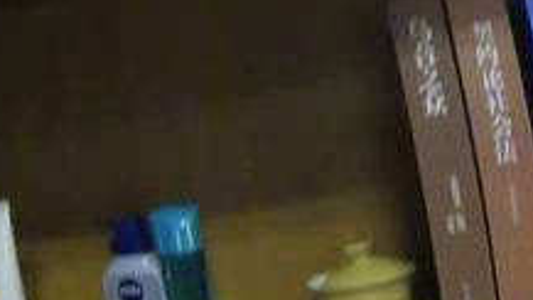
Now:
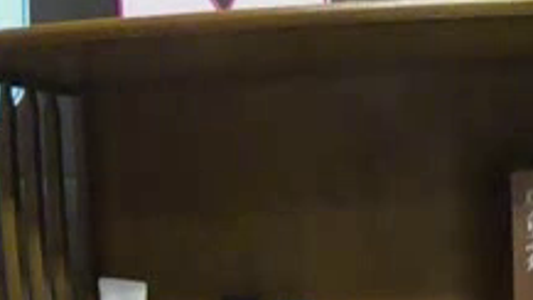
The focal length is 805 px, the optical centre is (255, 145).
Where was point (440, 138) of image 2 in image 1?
[324, 16]
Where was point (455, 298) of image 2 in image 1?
[369, 192]
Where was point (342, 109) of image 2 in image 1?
out of view
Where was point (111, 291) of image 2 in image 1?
out of view
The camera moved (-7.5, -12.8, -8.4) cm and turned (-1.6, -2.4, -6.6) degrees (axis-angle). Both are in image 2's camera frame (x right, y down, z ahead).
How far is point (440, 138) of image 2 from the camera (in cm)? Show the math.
Same point in image 1: (324, 16)
Lens distortion: too large to triangulate
Estimated depth ~ 75.5 cm
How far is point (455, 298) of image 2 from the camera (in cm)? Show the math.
Same point in image 1: (369, 192)
Lens distortion: too large to triangulate
Estimated depth ~ 74.9 cm
